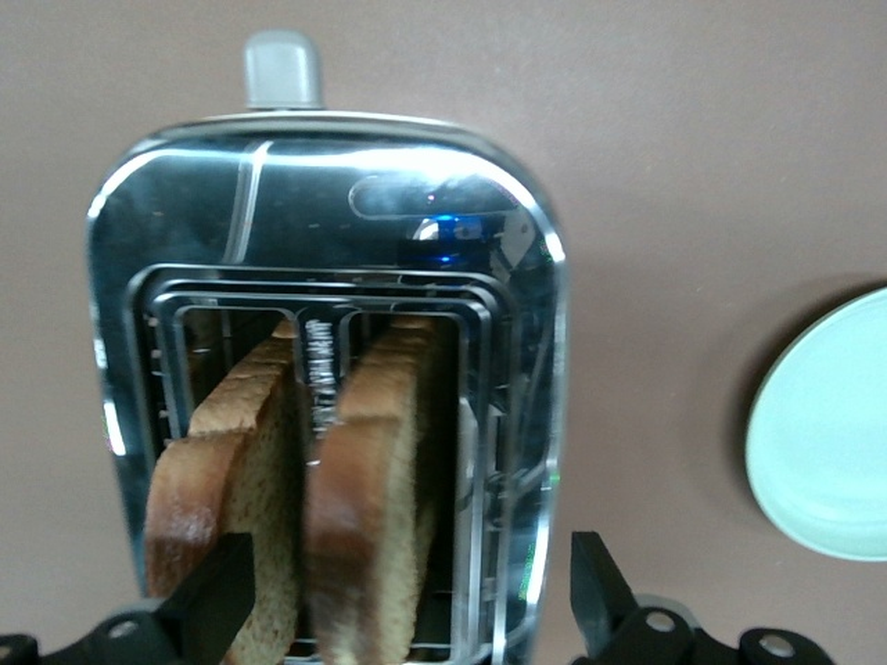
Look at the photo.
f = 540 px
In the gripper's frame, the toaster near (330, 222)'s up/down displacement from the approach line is 9.6 centimetres up.
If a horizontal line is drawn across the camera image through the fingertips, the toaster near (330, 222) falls above it.
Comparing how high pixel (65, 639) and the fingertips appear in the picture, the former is lower.
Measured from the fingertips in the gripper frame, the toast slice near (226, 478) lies 5.1 centimetres left, 2.5 centimetres up and 1.4 centimetres back.
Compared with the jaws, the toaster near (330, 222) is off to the left.
